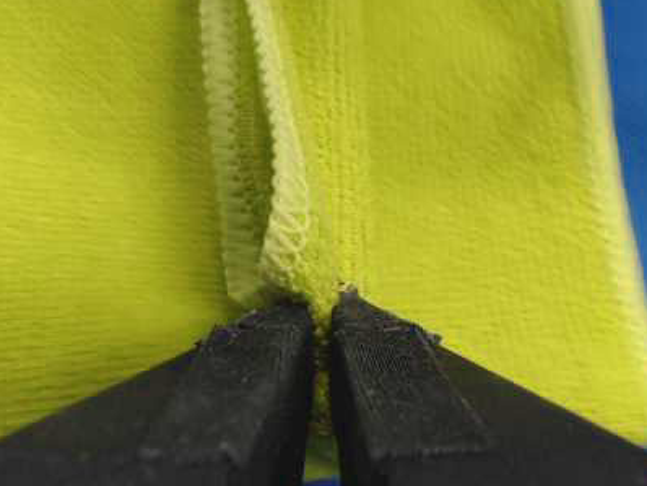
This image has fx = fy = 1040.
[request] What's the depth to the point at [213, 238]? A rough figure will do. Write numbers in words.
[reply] Fifteen centimetres.
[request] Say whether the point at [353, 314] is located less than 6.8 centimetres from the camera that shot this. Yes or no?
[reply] No.
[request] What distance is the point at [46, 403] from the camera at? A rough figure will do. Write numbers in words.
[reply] Thirteen centimetres.
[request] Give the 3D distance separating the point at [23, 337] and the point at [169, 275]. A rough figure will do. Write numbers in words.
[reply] Two centimetres.
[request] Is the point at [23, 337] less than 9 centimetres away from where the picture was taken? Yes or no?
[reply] No.
